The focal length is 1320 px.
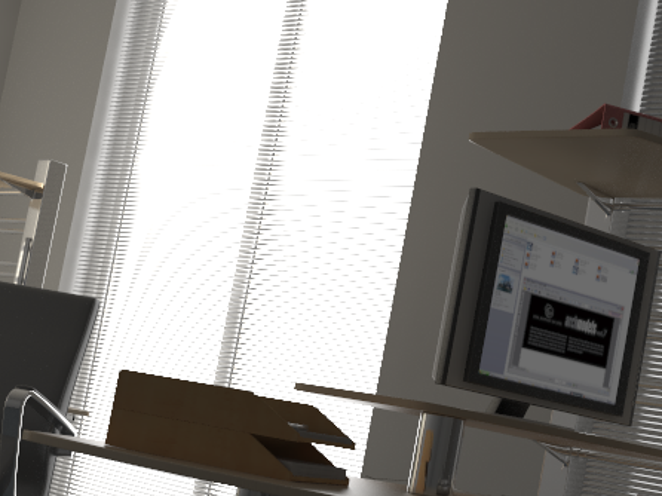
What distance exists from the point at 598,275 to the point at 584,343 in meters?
0.14

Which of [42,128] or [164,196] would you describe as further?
[42,128]

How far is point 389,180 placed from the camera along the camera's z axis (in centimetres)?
483

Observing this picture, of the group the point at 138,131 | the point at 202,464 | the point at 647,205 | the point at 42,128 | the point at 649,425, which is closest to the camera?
the point at 202,464

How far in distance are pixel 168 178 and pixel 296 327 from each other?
3.26 feet

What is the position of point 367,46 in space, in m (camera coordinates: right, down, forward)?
(0.14, -0.76, 5.06)

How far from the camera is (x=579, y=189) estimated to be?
3.02 metres

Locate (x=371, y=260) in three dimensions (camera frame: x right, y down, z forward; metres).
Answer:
(0.15, 0.05, 4.79)

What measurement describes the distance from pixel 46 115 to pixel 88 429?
157 cm

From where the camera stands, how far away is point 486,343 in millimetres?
2464

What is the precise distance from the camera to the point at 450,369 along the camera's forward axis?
243cm

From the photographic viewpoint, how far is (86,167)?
6081 mm

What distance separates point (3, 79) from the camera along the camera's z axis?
669cm

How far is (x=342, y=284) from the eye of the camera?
5045mm

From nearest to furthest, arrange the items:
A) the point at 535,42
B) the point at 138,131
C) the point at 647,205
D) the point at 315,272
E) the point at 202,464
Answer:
1. the point at 202,464
2. the point at 647,205
3. the point at 535,42
4. the point at 315,272
5. the point at 138,131

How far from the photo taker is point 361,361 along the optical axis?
4.88 metres

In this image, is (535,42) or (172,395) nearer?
(172,395)

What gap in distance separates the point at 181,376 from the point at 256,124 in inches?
43.3

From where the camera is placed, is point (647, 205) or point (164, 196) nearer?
point (647, 205)

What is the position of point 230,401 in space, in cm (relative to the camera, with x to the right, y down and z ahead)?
(-14, 22, 191)

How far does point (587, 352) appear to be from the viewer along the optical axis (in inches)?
103

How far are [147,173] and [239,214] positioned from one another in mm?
814

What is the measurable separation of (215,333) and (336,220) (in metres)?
0.76
